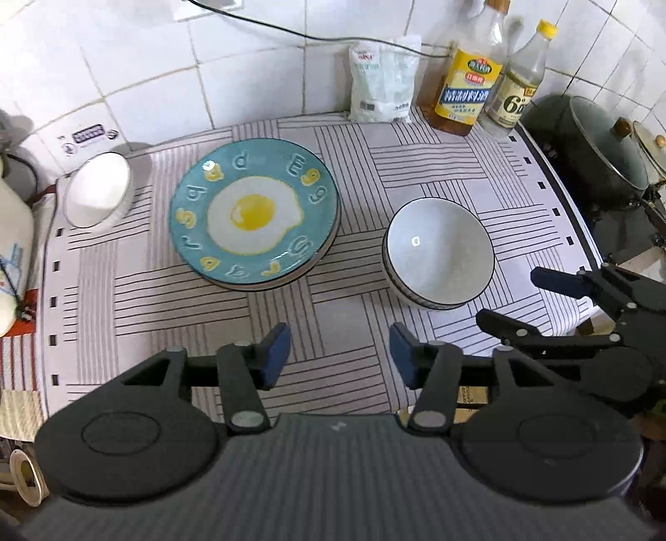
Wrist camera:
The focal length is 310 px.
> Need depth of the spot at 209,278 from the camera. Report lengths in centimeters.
30.3
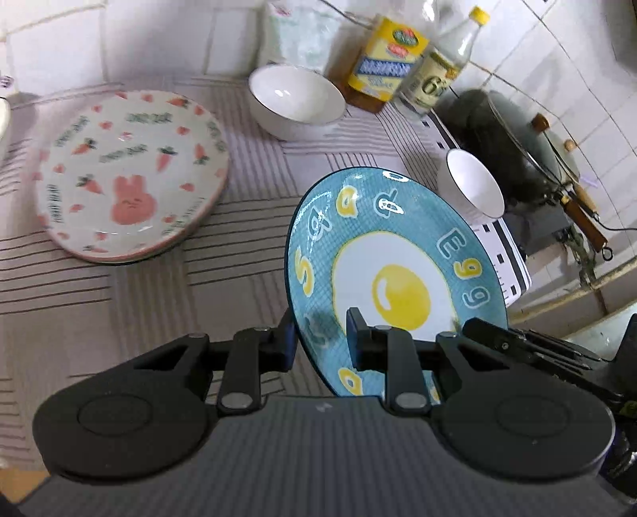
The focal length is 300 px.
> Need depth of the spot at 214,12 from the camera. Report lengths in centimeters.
28.2
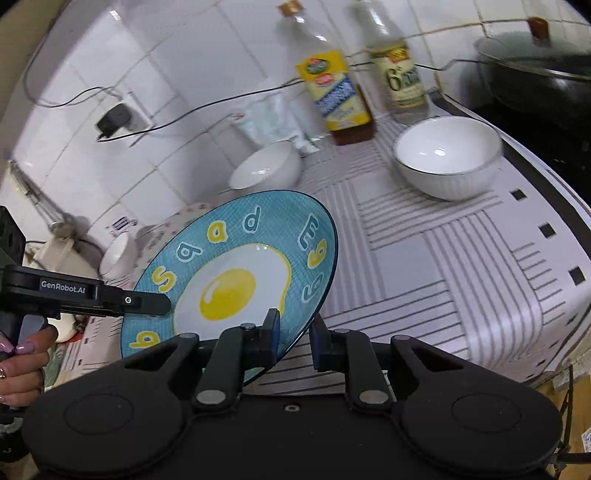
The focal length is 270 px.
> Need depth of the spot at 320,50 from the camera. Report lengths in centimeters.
31.0
